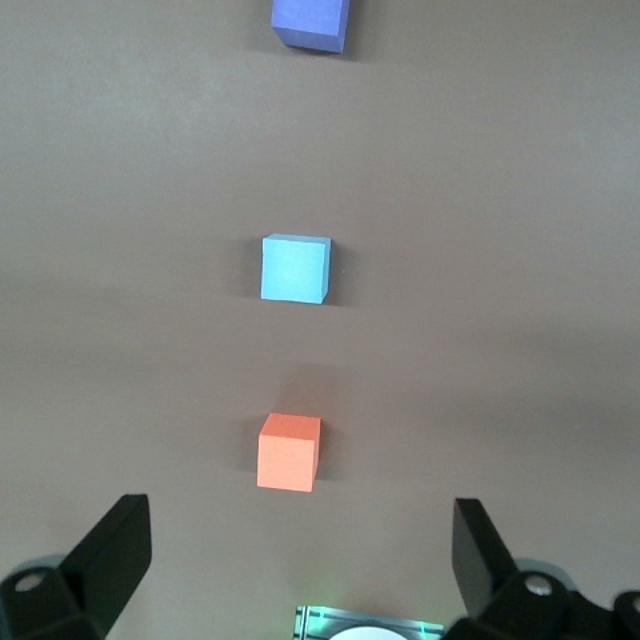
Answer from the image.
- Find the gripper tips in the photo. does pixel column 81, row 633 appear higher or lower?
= lower
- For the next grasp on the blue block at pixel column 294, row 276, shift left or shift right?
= left
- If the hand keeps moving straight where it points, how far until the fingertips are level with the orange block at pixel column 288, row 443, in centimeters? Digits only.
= 38.2
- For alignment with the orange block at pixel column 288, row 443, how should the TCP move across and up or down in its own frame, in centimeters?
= left: 4.2, down: 11.6
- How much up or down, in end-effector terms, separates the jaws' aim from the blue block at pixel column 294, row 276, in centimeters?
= up: 6.4
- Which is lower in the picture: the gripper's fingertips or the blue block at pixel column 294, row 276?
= the gripper's fingertips
